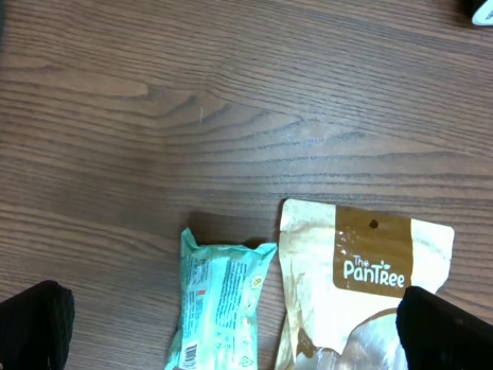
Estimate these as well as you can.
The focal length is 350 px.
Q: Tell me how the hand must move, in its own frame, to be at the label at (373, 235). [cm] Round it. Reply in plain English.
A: Measured from the fingertips in the gripper frame, the label at (373, 235) lies 12 cm right, 9 cm down and 16 cm forward.
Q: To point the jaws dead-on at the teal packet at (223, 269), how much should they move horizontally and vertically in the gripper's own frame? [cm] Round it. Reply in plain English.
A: The sideways and vertical offset from the gripper's axis to the teal packet at (223, 269) is 1 cm left and 11 cm down.
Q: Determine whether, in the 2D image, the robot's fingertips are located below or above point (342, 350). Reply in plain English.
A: The robot's fingertips appear above point (342, 350) in the 2D image.
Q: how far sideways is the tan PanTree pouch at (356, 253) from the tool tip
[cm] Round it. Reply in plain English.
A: To be in line with the tan PanTree pouch at (356, 253), the fingertips should slide 10 cm right.
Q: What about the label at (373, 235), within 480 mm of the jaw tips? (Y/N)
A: Y.
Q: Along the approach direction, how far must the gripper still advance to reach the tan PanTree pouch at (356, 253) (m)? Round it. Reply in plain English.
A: Looking down the gripper's axis, the fingertips are behind the tan PanTree pouch at (356, 253) by 0.15 m.
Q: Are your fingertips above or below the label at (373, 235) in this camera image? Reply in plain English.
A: In the camera image, the fingertips are below the label at (373, 235).
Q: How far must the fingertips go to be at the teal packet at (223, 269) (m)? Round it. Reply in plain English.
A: Right now, the teal packet at (223, 269) is 0.18 m from the gripper tips.
